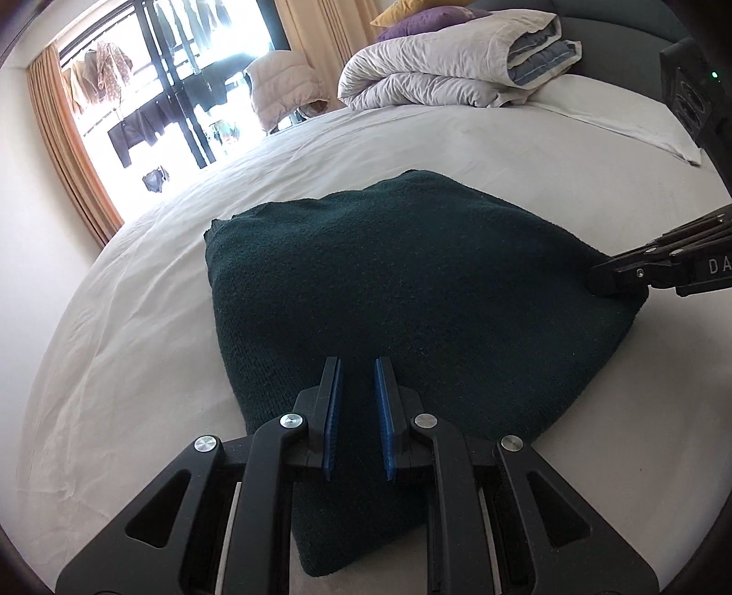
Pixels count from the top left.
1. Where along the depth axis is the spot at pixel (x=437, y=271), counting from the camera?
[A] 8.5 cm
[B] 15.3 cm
[B]
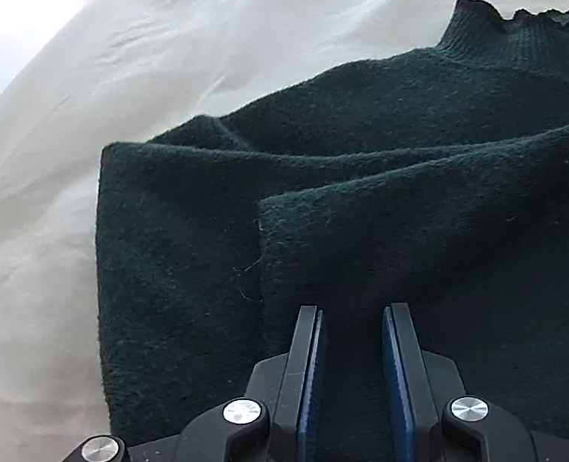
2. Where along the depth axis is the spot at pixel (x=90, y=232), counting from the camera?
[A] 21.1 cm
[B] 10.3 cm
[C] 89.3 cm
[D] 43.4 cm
[A]
